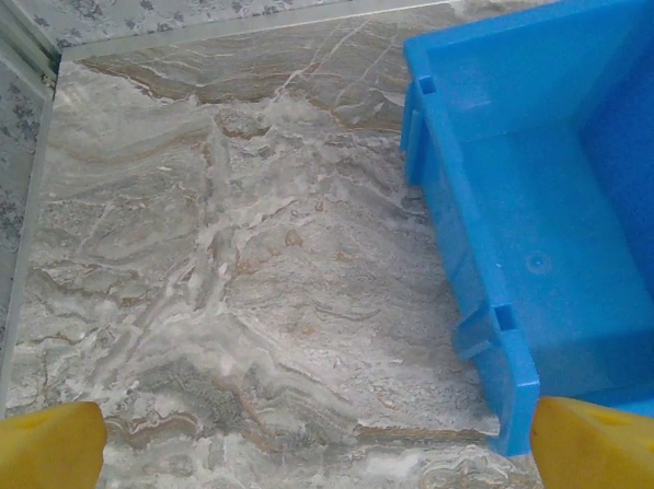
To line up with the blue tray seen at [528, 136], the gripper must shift right.
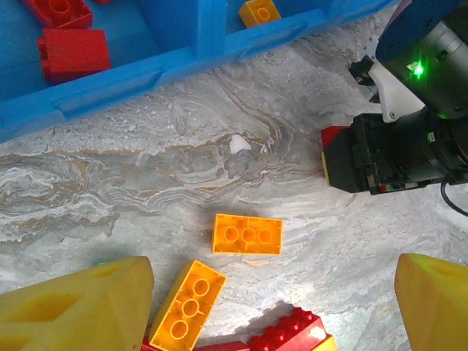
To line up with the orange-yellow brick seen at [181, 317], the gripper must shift left.
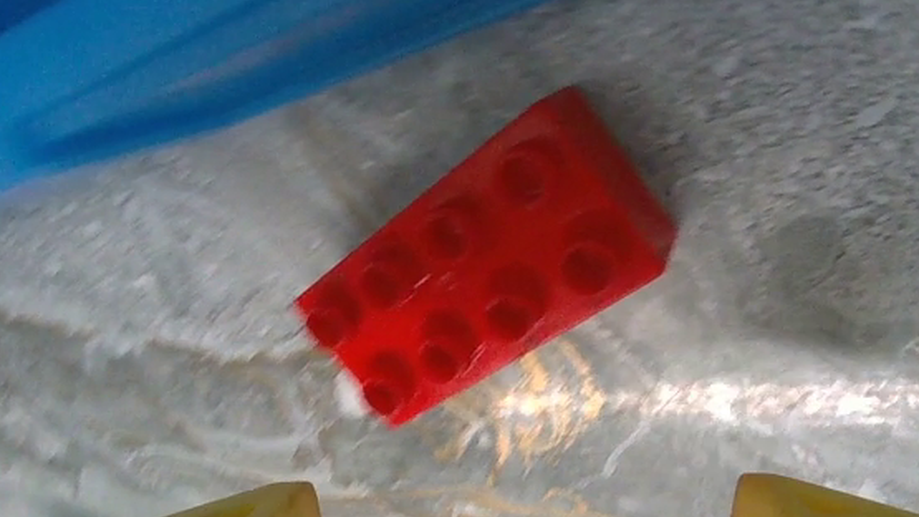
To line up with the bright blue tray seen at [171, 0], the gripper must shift left.
